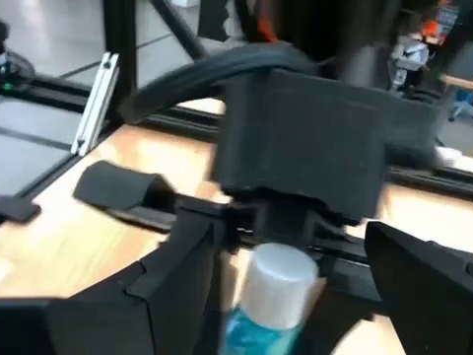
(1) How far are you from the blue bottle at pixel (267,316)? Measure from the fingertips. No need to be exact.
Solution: ~3 centimetres
